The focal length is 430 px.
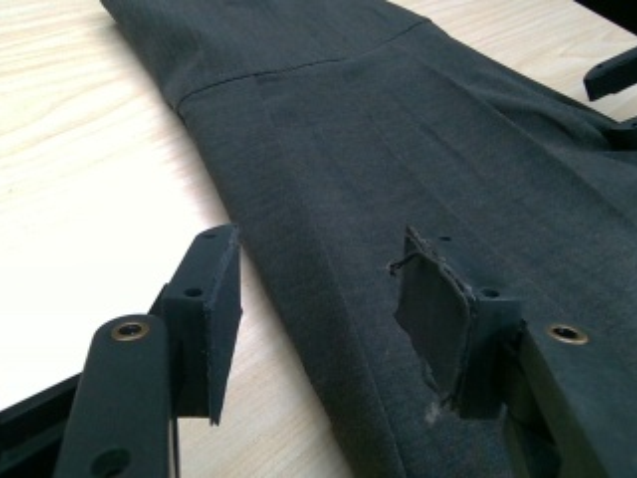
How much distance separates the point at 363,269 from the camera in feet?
0.632

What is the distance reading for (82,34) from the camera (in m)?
0.268

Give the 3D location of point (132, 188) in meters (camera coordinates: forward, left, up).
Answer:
(0.205, 0.091, 0.025)

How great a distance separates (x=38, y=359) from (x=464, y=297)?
0.493 ft

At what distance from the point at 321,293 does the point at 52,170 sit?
0.468 ft

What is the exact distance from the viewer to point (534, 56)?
15.49 inches

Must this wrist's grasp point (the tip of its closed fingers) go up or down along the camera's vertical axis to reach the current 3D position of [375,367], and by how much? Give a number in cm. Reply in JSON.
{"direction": "down", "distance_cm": 4.1}

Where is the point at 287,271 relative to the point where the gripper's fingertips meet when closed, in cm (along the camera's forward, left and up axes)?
(7.5, 1.5, -0.7)

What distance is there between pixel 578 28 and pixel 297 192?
0.415m

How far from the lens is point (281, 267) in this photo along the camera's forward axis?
19.0 cm

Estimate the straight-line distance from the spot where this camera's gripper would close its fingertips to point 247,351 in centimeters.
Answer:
7.5

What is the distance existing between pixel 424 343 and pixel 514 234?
0.162 metres

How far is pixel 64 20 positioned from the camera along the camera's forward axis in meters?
0.272

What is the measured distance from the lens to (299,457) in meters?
0.153

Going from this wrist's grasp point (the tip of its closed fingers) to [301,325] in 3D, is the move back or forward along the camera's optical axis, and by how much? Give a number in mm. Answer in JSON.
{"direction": "forward", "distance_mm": 64}

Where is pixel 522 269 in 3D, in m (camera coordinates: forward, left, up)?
(0.221, -0.100, -0.015)

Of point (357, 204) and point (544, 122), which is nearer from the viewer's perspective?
point (357, 204)

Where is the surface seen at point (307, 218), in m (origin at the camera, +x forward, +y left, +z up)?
(0.201, 0.005, 0.010)

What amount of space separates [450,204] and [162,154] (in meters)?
0.157

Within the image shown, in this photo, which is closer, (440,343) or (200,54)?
(440,343)

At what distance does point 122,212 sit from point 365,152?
0.440ft

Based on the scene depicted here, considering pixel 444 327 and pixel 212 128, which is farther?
pixel 212 128

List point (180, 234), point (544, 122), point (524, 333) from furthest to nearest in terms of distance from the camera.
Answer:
point (544, 122), point (180, 234), point (524, 333)

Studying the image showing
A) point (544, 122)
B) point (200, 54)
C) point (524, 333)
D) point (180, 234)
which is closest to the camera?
point (524, 333)

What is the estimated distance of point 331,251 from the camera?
0.193 metres

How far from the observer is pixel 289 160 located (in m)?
0.224

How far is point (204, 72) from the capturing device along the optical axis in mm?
248
